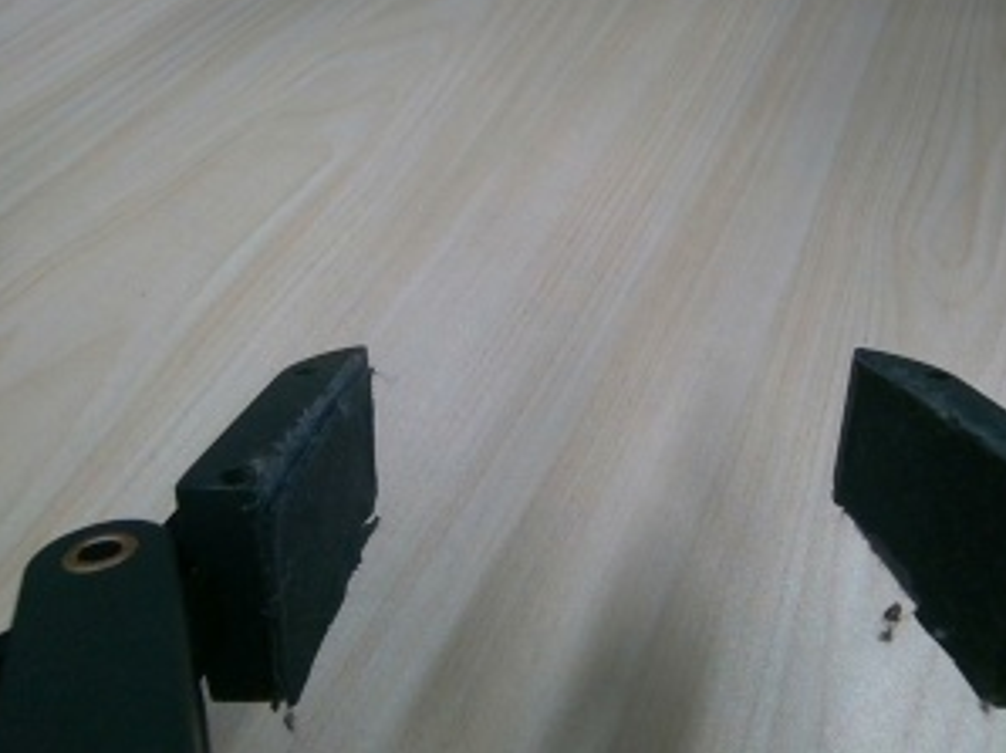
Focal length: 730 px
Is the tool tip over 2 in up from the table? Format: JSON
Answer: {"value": false}
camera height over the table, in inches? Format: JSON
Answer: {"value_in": 5}
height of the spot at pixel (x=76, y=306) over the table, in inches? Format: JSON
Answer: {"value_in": 0}
